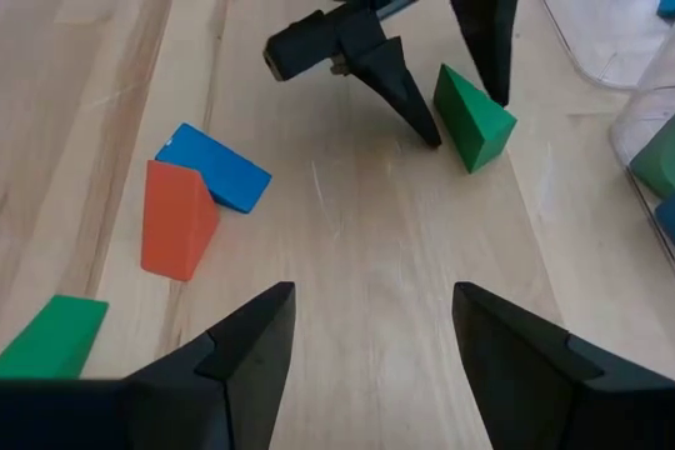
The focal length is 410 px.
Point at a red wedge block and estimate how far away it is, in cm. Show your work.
Location: (181, 216)
Edge pixels: (176, 279), (184, 168)
Span in the image = √((184 − 176)² + (279 − 168)²) = 111 px
True span ≈ 5.7 cm
Distance from the camera = focal length × true span / span in the image = 410 × 5.7 / 111 = 21.1 cm
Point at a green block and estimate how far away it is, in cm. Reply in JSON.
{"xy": [479, 124], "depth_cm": 22.1}
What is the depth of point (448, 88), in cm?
24.5
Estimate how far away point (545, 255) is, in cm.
21.2
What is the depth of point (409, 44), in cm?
29.9
